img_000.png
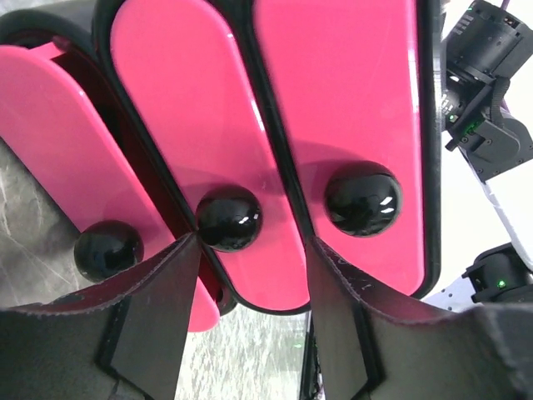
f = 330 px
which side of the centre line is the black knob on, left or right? left
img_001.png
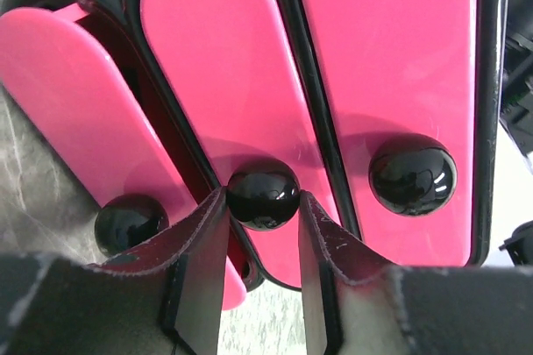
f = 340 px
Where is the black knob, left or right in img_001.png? right
